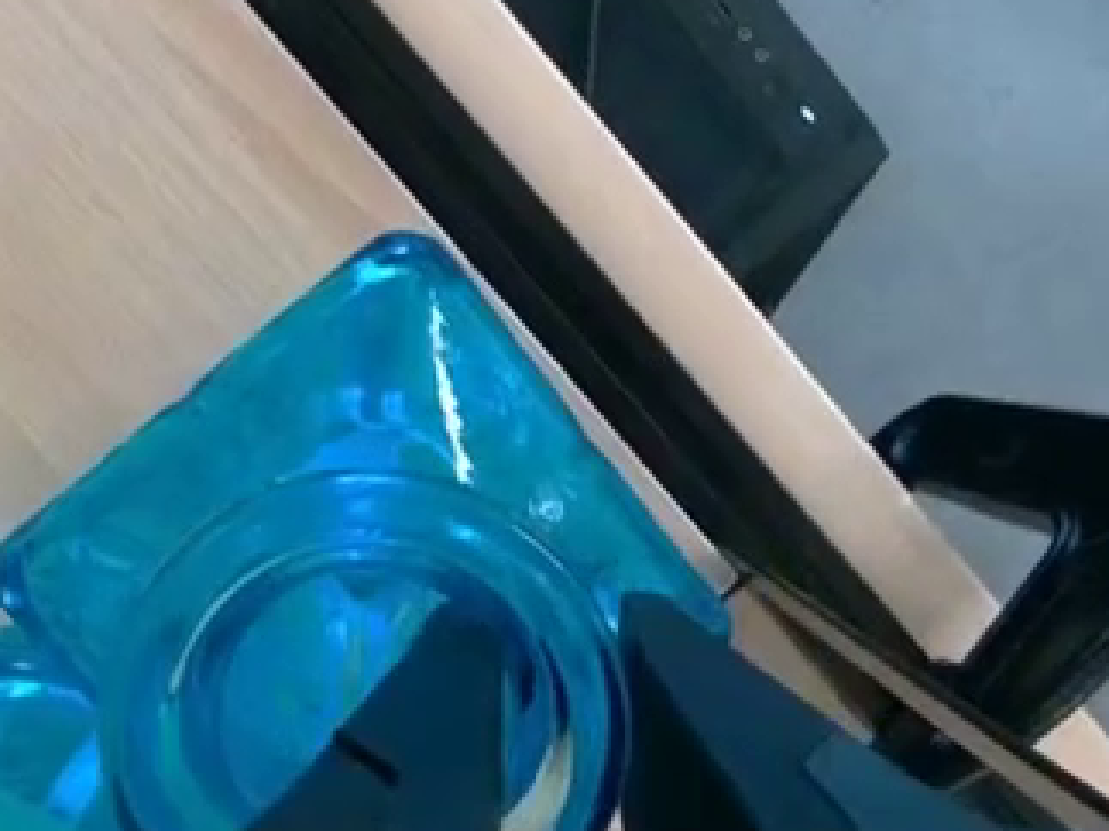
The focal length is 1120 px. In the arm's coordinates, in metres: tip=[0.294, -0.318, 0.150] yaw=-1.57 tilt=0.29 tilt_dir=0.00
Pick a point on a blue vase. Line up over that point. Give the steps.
Blue vase: pixel (200, 630)
Going straight down, the gripper lands at: (556, 647)
Error right in the image ≈ -0.033 m
Error up in the image ≈ 0.004 m
Image right, in the arm's axes = (cos(yaw), sin(yaw)) = (cos(-1.57), sin(-1.57)) = (0.001, -1.000)
Image up, in the arm's axes = (-sin(yaw), cos(yaw)) = (1.000, 0.001)
Move = error right · image right + error up · image up = -0.033 · (0.001, -1.000) + 0.004 · (1.000, 0.001) = (0.004, 0.033) m
New position = tip + move = (0.294, -0.318) + (0.004, 0.033) = (0.298, -0.285) m
Distance to move = √(0.004² + 0.033²) = 0.033 m
Lined up before the move (within 0.02 m)? 0.033 ≥ 0.02, so no
